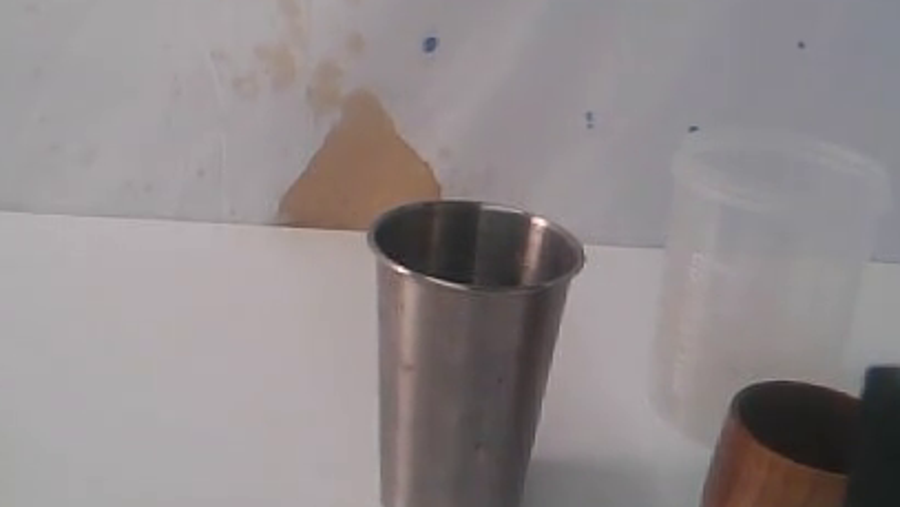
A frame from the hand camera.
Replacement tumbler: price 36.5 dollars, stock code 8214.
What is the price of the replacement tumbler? 36.5 dollars
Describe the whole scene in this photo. A tall, shiny metal tumbler stands on a white surface, with a brown wood-look cup and a translucent plastic container to its right. Behind them is a pale wall with a tan triangular patch and a few small blue marks. Part of a dark object shows at the lower right edge.
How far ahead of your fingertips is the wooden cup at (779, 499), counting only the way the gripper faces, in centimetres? 21.8
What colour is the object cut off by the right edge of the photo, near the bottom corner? It is black.
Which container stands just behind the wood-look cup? A clear, see-through plastic container stands behind it.
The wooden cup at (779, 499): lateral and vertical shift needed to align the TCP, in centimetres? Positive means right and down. [13.2, 18.7]
